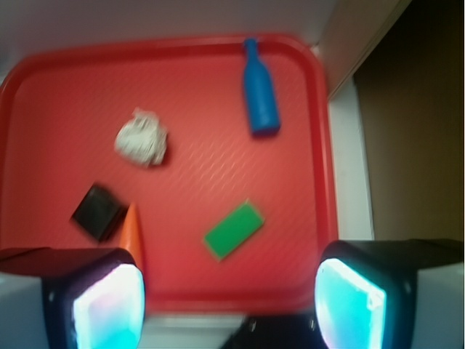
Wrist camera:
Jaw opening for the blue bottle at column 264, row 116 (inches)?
Around 1.1 inches, I'd say.
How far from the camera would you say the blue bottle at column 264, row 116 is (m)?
0.240 metres.
